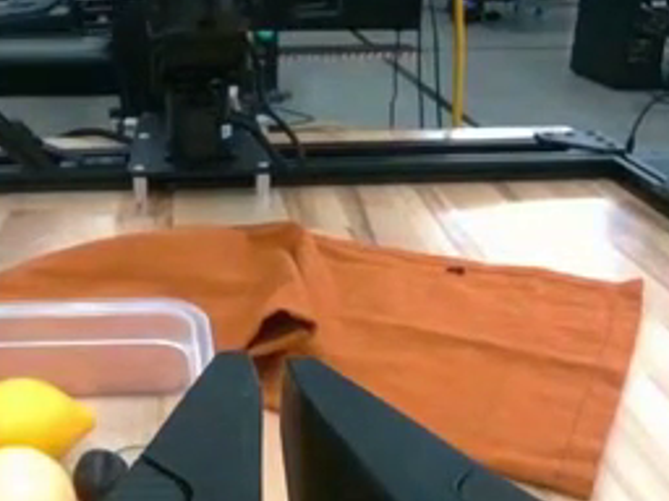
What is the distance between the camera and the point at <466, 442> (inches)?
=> ~16.2 in
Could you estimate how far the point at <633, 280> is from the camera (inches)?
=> ~23.3 in
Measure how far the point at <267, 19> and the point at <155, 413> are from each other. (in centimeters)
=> ~28.5 cm
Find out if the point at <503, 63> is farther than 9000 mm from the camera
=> no
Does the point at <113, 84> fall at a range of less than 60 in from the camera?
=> yes
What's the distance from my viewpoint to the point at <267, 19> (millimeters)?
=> ~571 mm
